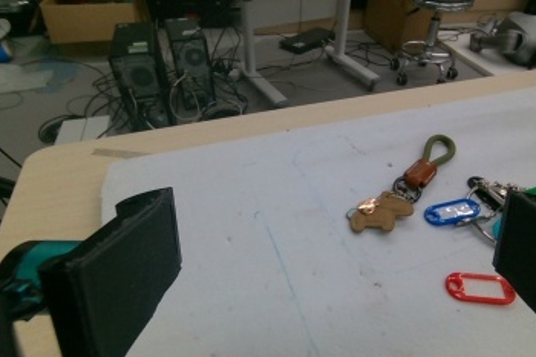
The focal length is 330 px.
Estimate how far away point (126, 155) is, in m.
0.368
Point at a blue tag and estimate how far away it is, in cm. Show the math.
Pixel: (452, 212)
Edge pixels: (426, 218), (478, 206)
Apparent size = √((478 - 426)² + (218 - 206)²) = 53 px
Actual size ≈ 4.7 cm
Distance from the camera = focal length · actual size / apparent size = 330 · 4.7 / 53 = 29.3 cm
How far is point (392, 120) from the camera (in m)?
0.410
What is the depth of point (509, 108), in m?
0.446
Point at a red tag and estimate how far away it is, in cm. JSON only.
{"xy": [478, 290], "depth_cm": 23.9}
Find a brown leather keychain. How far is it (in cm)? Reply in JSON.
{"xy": [395, 201], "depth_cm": 29.0}
